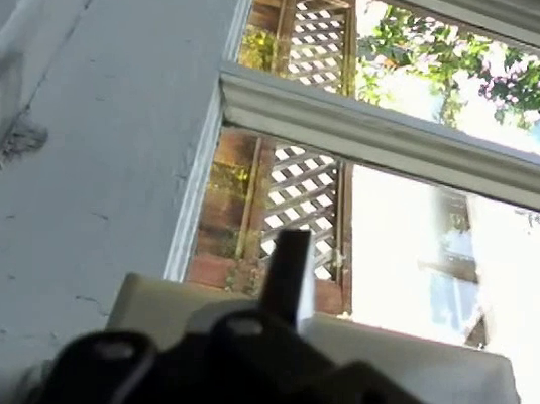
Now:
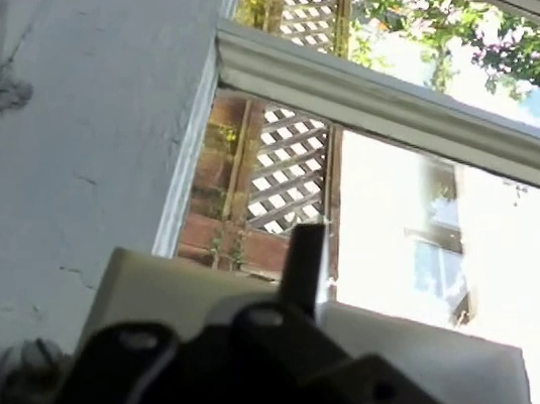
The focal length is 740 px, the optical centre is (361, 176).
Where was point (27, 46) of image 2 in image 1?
[43, 94]
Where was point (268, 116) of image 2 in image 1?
[279, 154]
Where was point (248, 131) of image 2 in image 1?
[259, 170]
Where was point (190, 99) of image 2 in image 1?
[195, 137]
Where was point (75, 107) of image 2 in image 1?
[88, 148]
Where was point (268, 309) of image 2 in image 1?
on the gripper
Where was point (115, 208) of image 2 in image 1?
[127, 241]
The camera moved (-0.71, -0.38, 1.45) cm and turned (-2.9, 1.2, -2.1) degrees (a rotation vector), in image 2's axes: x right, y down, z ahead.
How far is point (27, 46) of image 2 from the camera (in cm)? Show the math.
Same point in image 1: (43, 94)
Lens distortion: small
With the camera's turn undone = (43, 94) rotated by (2.9, -1.2, 2.1) degrees = (26, 43)
Parallax in y = 43 - 46 = -3 px, too small to triangulate
Estimated depth ≈ 27.8 cm
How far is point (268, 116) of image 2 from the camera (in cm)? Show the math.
Same point in image 1: (279, 154)
Lens distortion: small
With the camera's turn undone = (279, 154) rotated by (2.9, -1.2, 2.1) degrees = (265, 113)
Parallax in x = 265 - 268 = -3 px, too small to triangulate
Estimated depth ≈ 33.8 cm
